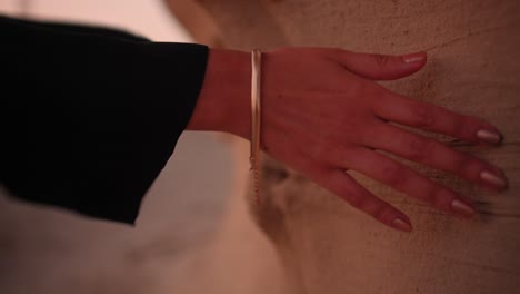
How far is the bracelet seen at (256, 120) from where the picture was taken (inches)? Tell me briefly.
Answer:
Roughly 17.3 in.
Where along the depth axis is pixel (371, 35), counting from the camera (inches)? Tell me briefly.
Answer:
Looks like 19.0 in.
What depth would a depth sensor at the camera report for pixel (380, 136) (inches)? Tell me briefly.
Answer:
16.3 in from the camera.
